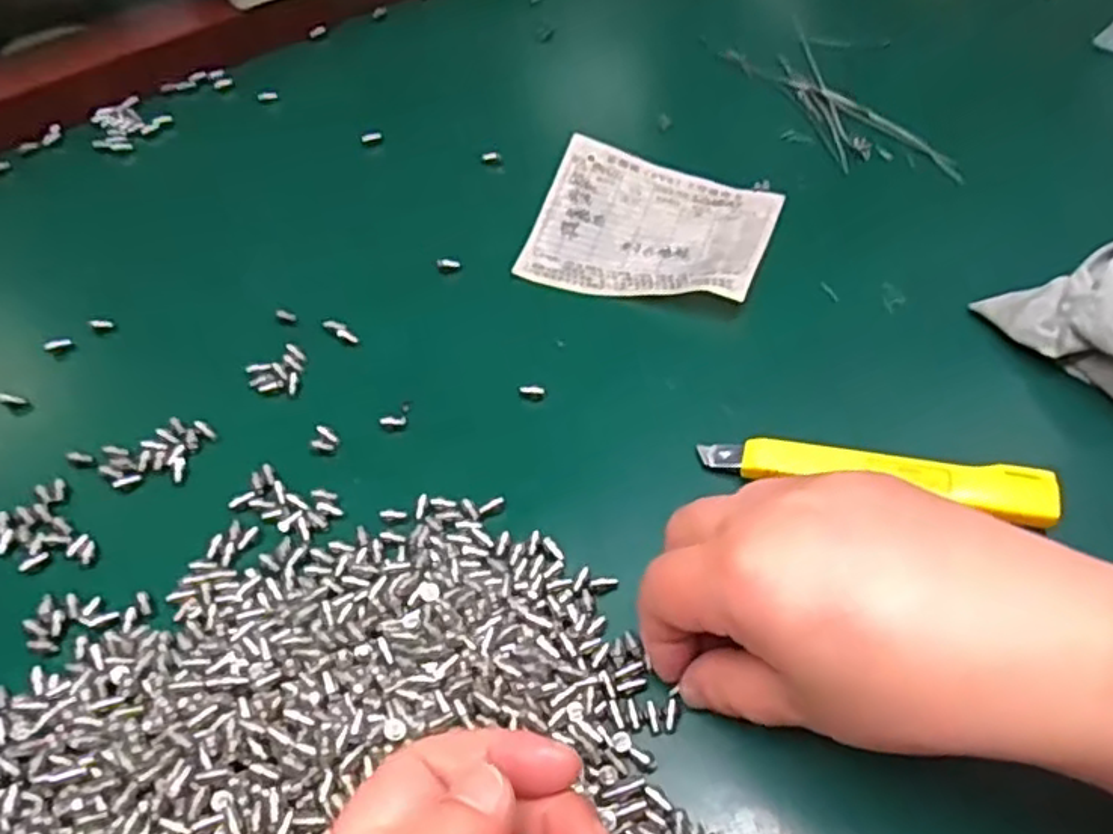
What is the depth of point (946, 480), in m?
0.312
